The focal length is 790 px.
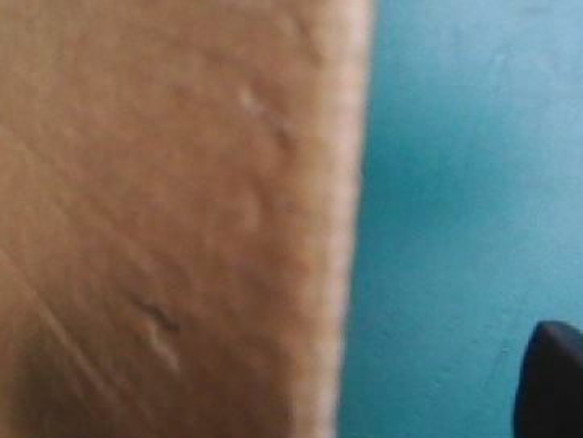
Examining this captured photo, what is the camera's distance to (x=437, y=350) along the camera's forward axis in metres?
0.181

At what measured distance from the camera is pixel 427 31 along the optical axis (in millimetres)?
160

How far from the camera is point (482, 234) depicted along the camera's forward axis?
17.3 centimetres

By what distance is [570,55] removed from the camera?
6.31 inches

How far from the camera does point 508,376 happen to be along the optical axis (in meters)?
0.183

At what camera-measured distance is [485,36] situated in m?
0.160

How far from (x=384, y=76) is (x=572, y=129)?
39mm

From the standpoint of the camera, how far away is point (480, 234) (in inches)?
6.79

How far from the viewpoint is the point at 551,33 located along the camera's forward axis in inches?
6.26

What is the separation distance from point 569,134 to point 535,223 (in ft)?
0.065

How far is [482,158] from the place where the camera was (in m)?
0.167

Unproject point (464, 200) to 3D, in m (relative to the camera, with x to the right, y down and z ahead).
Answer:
(0.036, -0.004, 0.170)

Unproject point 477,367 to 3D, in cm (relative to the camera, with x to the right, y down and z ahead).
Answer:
(4.1, 3.3, 18.2)

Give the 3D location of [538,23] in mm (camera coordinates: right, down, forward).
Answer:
(49, -39, 159)

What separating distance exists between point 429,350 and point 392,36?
0.230 ft

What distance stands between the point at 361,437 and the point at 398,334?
0.027 metres
